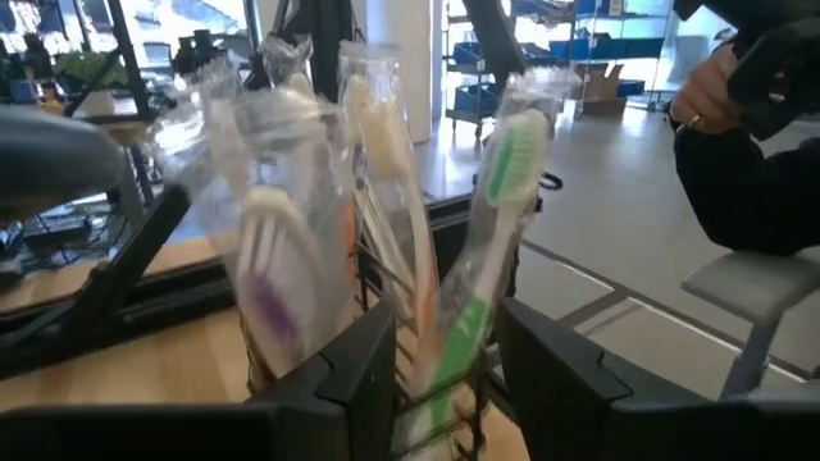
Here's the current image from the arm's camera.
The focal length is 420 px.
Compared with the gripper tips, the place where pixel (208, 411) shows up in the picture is lower.
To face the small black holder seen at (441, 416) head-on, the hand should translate 0.0cm left and 5.4cm down.
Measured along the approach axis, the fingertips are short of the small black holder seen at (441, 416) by 1.7cm.
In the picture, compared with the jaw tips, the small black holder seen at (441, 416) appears lower.
